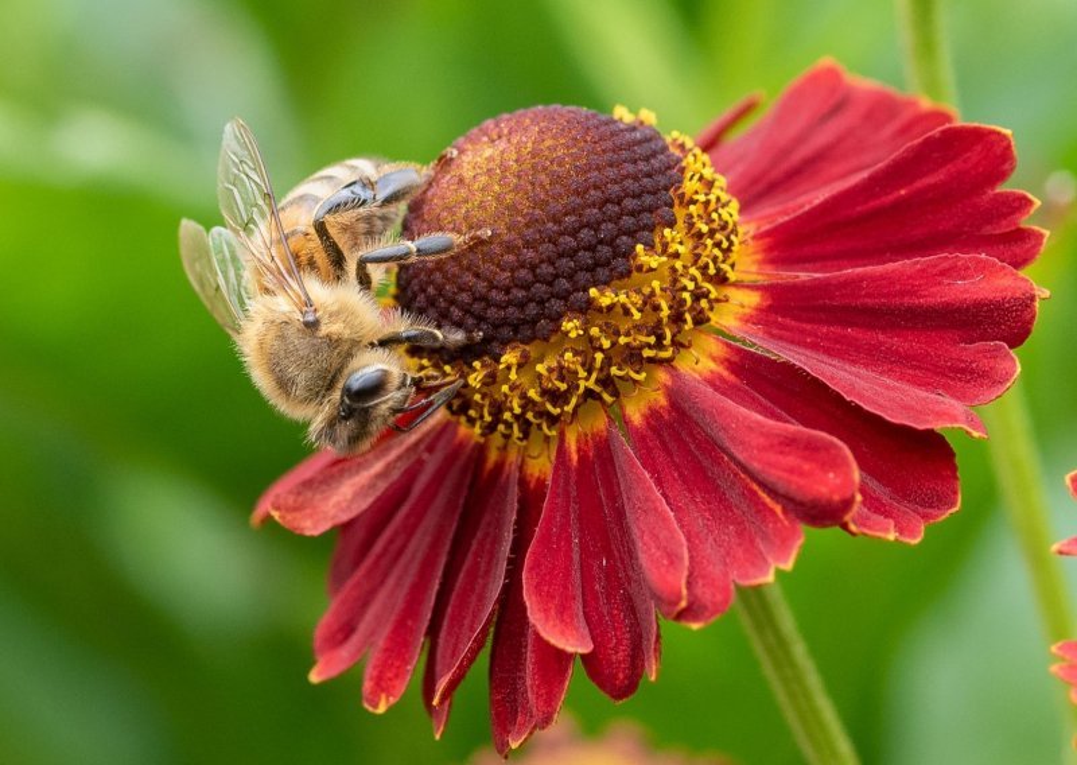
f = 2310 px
The flower disc florets is approximately 16 millimeters in width.
The breadth of the red petal at pixel (897, 333) is about 7 millimeters.
The camera is separated from the flower at pixel (665, 380) by 103 millimeters.
